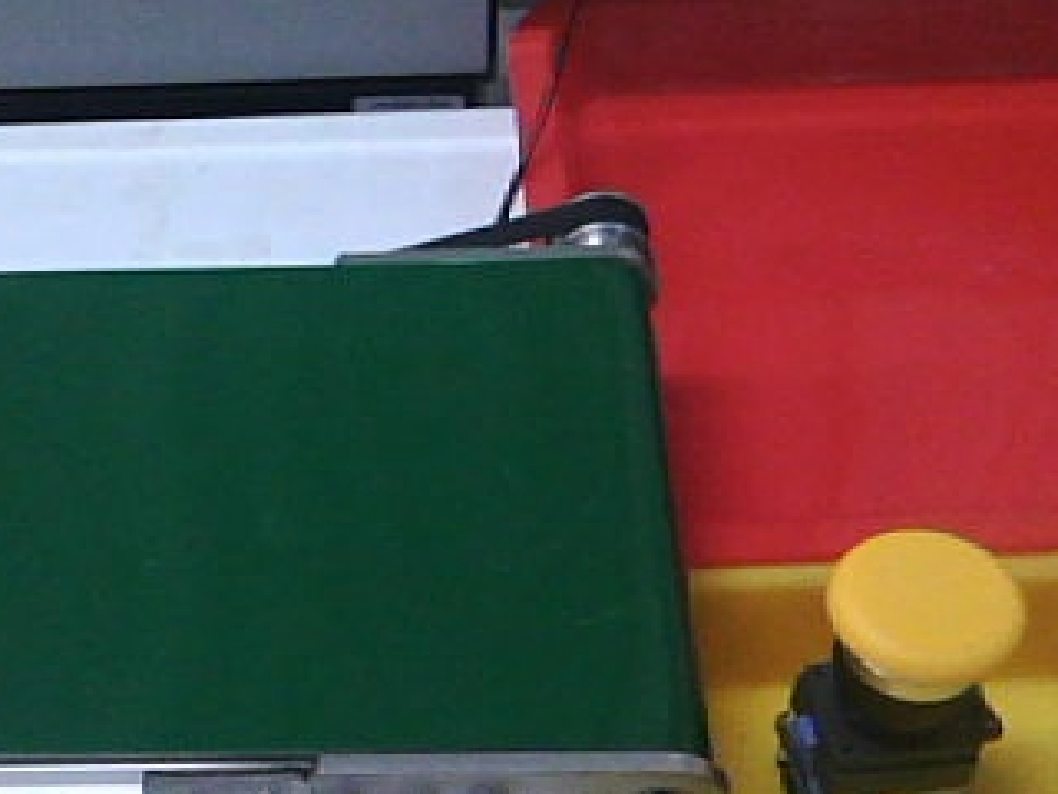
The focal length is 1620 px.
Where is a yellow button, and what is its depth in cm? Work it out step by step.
Pixel: (924, 607)
Edge pixels: (869, 539), (982, 677)
Apparent size = sqrt((982 - 869)^2 + (677 - 539)^2) = 178 px
True size: about 3.6 cm
Depth = focal length * true size / apparent size = 1620 * 3.6 / 178 = 32.8 cm
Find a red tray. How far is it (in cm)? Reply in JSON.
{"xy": [1049, 253], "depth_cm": 50.3}
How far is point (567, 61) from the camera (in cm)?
53.4
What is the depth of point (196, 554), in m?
0.349
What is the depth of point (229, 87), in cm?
57.2
